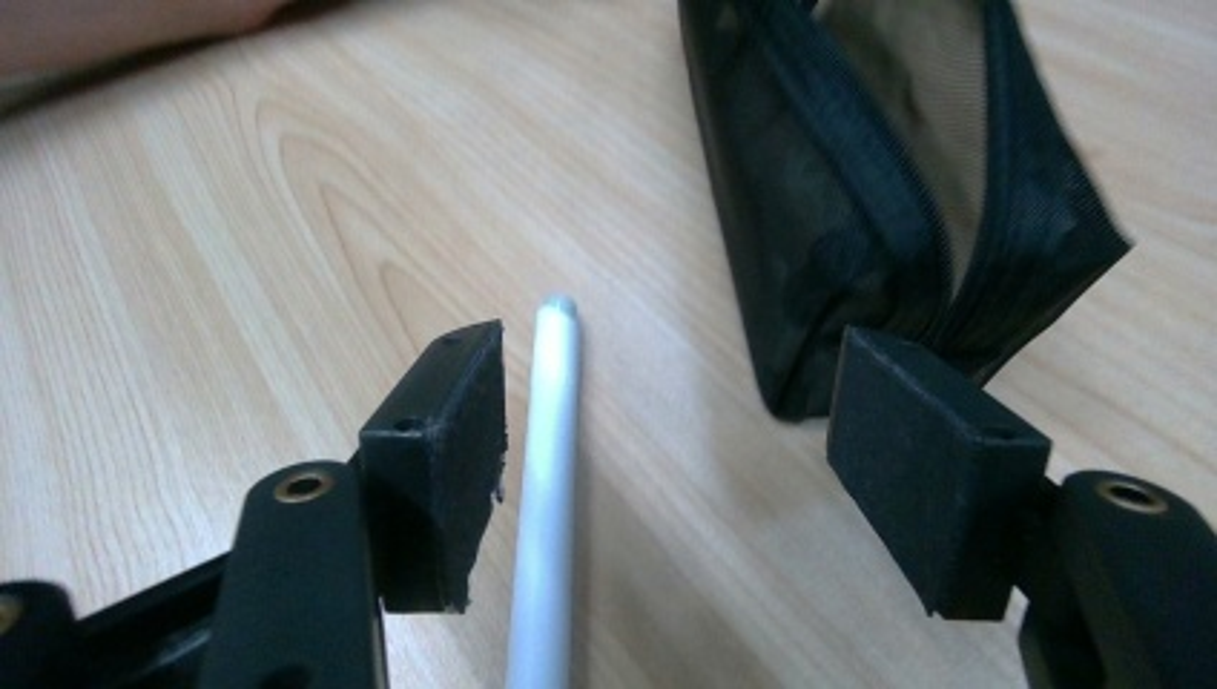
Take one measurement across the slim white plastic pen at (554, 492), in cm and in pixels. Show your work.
Actual span ≈ 1.1 cm
Edge pixels: (523, 491), (572, 493)
Apparent span = √((572 − 523)² + (493 − 491)²) = 49 px
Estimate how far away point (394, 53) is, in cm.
27.5
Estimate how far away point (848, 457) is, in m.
0.10
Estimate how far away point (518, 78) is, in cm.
26.0
